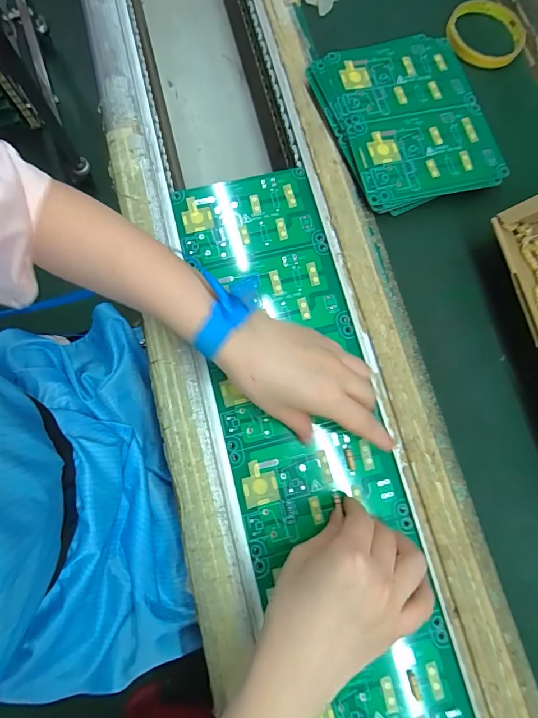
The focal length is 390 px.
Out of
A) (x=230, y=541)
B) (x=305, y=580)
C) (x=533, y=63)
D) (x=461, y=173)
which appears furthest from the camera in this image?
(x=533, y=63)

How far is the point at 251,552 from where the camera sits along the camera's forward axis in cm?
33.1

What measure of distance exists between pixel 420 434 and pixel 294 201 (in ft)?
0.807

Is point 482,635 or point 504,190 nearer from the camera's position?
point 482,635

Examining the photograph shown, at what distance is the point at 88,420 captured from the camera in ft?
1.421

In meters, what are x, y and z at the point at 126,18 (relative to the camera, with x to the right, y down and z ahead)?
(-0.157, -0.376, 0.402)

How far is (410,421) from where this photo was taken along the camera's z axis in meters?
0.344

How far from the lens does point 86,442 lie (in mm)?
414

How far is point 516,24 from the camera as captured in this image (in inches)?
16.33

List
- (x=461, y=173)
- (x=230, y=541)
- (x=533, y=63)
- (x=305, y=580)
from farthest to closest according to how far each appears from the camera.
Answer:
1. (x=533, y=63)
2. (x=461, y=173)
3. (x=230, y=541)
4. (x=305, y=580)

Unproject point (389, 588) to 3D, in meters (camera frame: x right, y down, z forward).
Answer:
(0.075, 0.142, 0.259)

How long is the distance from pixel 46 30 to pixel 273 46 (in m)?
1.306

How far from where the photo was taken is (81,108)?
1266mm

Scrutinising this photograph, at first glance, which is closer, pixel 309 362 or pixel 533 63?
pixel 309 362

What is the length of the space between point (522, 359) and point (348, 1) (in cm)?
42.7

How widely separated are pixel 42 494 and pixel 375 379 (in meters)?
0.281

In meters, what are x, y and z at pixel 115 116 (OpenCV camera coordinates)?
(-0.154, -0.243, 0.370)

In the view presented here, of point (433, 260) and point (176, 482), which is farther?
point (433, 260)

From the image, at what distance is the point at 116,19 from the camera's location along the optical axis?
39.6 cm

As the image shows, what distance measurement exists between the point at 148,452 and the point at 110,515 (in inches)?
3.04

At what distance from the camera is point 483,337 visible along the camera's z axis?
1.204 feet

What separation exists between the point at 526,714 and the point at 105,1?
0.758 meters

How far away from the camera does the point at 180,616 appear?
0.442m
